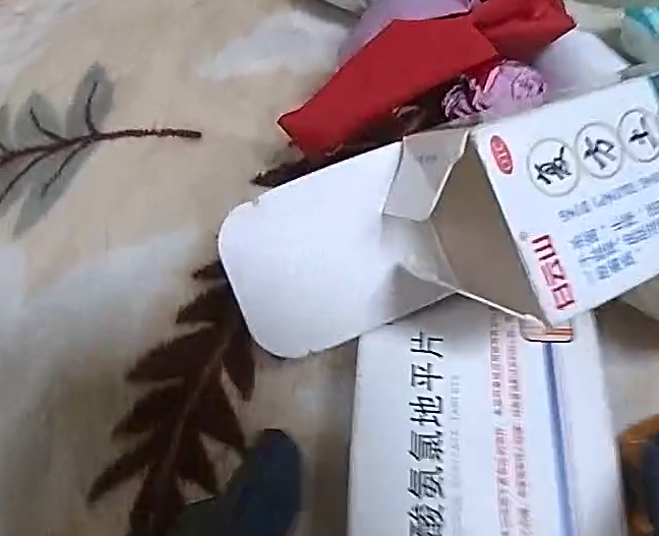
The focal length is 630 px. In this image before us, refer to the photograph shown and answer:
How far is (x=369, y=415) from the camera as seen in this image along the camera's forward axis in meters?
0.113

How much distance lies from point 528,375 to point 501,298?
2.4 cm

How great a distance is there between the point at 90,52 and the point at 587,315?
0.179 meters

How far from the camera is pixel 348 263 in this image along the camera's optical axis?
0.398 feet

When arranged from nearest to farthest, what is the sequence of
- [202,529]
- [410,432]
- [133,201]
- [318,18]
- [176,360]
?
[202,529] < [410,432] < [176,360] < [133,201] < [318,18]

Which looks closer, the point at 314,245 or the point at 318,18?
the point at 314,245

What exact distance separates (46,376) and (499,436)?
0.332 feet

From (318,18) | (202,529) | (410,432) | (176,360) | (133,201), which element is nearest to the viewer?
(202,529)

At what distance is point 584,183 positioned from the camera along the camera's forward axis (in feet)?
0.312

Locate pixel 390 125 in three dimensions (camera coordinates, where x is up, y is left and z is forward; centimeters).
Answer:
(3.3, -1.3, 14.2)

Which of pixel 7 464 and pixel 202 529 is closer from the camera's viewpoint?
pixel 202 529

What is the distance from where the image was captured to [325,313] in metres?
0.120

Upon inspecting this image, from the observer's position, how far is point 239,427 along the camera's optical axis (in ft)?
0.420

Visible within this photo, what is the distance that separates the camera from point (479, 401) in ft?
0.373

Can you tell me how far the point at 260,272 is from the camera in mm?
119

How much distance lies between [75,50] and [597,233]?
0.187 m

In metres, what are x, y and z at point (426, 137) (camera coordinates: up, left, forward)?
(0.024, -0.017, 0.113)

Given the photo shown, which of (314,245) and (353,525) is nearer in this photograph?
(353,525)

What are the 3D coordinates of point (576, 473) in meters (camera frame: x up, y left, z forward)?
(-0.038, -0.043, 0.103)

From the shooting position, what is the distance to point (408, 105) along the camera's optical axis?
0.138 m

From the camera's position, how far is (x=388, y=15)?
0.471 feet

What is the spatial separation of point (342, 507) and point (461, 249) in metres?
0.055

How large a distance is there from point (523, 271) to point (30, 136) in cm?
16.0
